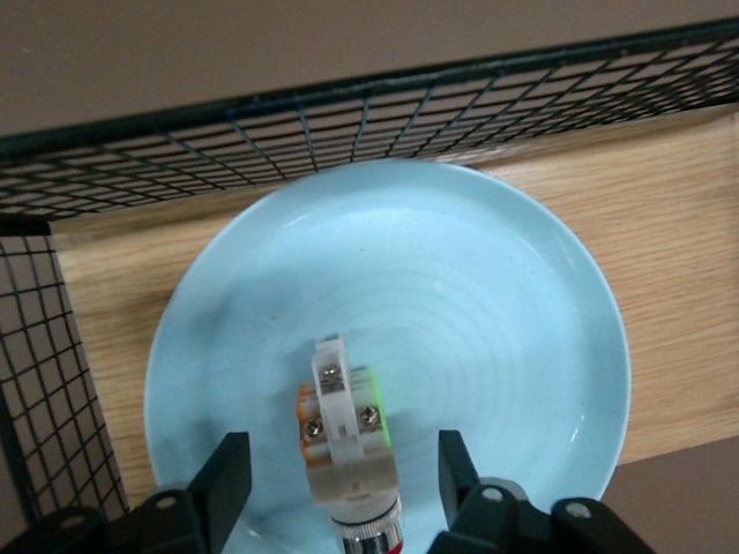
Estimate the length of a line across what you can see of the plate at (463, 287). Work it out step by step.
Real size ≈ 18.6 cm
Edges: (150, 357), (628, 357)
Apparent size = 628 - 150 = 478 px
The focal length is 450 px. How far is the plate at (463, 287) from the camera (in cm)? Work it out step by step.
Depth = focal length × real size / apparent size = 450 × 18.6 / 478 = 17.5 cm
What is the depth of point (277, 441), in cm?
18.3
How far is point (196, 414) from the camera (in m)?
0.172
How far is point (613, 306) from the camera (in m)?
0.179
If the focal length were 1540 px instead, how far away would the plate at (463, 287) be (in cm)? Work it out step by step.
Depth = focal length × real size / apparent size = 1540 × 18.6 / 478 = 59.9 cm
